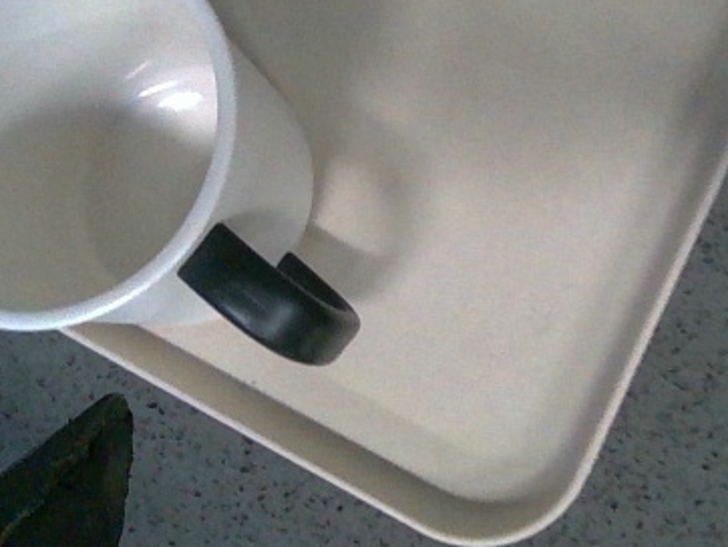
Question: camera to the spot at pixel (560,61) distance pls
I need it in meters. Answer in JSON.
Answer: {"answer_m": 0.238}

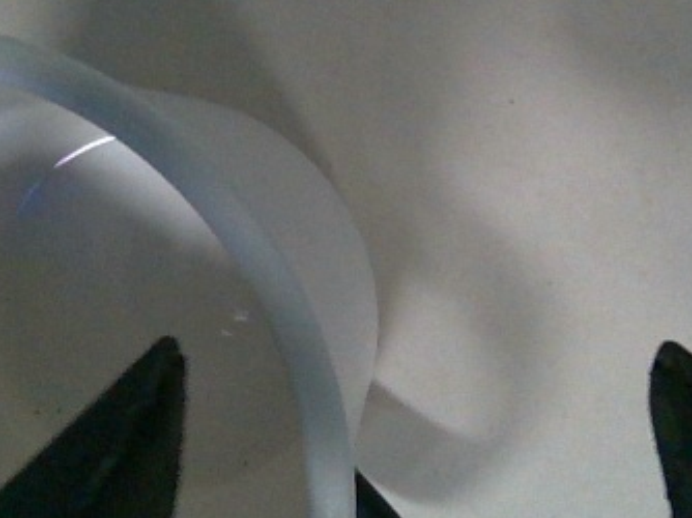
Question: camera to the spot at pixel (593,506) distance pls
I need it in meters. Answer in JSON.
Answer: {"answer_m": 0.162}

